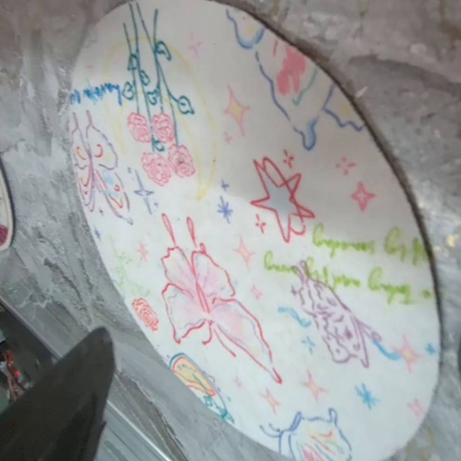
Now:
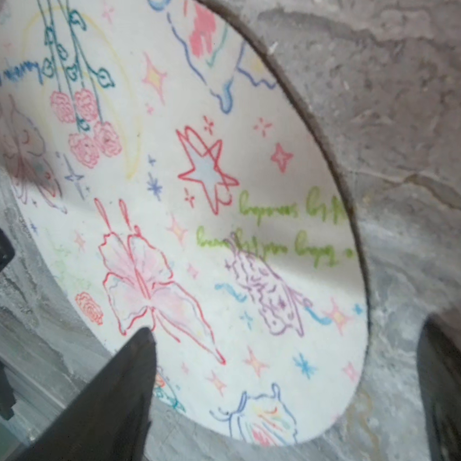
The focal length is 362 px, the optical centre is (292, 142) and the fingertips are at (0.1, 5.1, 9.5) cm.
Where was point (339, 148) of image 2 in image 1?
[423, 192]
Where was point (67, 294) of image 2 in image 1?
[124, 298]
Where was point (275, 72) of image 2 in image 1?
[363, 115]
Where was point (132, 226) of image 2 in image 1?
[197, 243]
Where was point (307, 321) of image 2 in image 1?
[374, 354]
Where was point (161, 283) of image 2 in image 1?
[222, 299]
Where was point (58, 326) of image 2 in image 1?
[111, 326]
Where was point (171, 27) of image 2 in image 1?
[258, 64]
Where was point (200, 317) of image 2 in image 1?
[259, 336]
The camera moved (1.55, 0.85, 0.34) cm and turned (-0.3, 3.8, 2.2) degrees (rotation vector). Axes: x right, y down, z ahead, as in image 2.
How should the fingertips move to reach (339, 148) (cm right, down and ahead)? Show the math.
Match in image 1: (423, 192)
Lens distortion: small
With the camera's turn undone = (423, 192) rotated by (0.3, -3.8, -2.2) degrees = (398, 185)
Parallax in x = 398 - 339 = 59 px
Pixels from centre = 398 - 292 = 106 px
Depth = (focal length * move right - pixels from centre * move ahead) / parallax = (362 * 1.55 - 106 * 0.34) / 59 = (561.1 - 36.04) / 59 = 525.06 / 59 = 8.9 cm
Right of the camera = (x - centre x) * depth / focal length = (339 - 292) * 8.9 / 362 = 1.2 cm
Down from the camera = (y - centre y) * depth / focal length = (148 - 142) * 8.9 / 362 = 0.1 cm
From the fingertips = (right, down, depth) - fingertips = (1.2, 0.1, 8.9) - (0.1, 5.1, 9.5) = (1.1, -5.0, -0.6) cm
Would closing now pinch that exact spot? no
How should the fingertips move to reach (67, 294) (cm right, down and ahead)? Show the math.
Match in image 1: (124, 298)
Lens distortion: small
With the camera's turn undone = (124, 298) rotated by (0.3, -3.8, -2.2) degrees = (101, 308)
Parallax in x = 101 - 67 = 34 px
Pixels from centre = 101 - 292 = -191 px
Depth = (focal length * move right - pixels from centre * move ahead) / parallax = (362 * 1.55 - (-191) * 0.34) / 34 = (561.1 - (-64.94)) / 34 = 626.04 / 34 = 18.4 cm
Right of the camera ≈ -11.4 cm
Down from the camera ≈ 7.2 cm
From the fingertips = (right, down, depth) - fingertips = (-11.4, 7.2, 18.4) - (0.1, 5.1, 9.5) = (-11.5, 2.1, 8.9) cm
Would closing now pinch that exact spot? no
